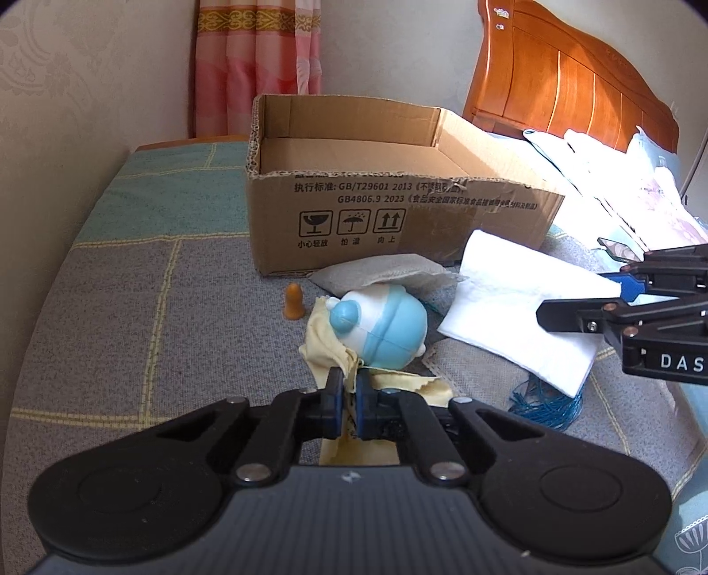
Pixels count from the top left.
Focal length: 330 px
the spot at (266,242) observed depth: 197 millimeters
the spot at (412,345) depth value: 162 millimeters
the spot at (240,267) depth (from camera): 227 millimeters
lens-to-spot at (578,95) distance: 965 millimeters
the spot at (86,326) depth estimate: 169 millimeters
